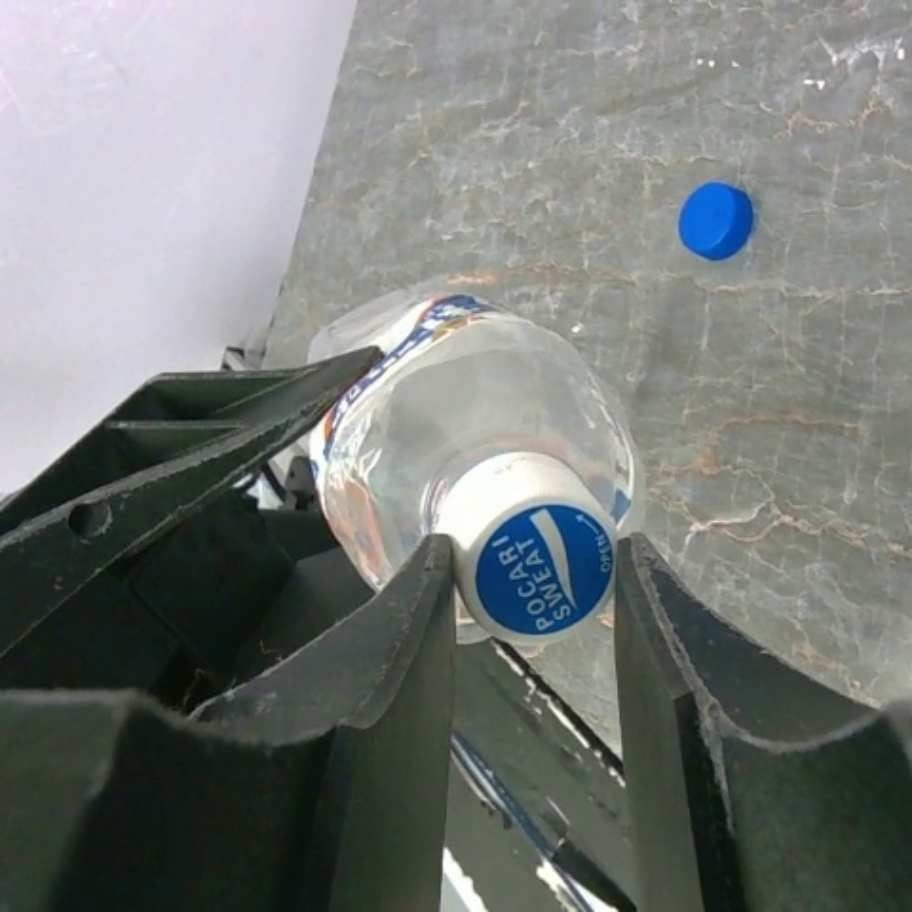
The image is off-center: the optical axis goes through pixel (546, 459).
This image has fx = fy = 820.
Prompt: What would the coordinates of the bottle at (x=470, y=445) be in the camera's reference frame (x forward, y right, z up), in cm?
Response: (16.3, -1.5, 0.3)

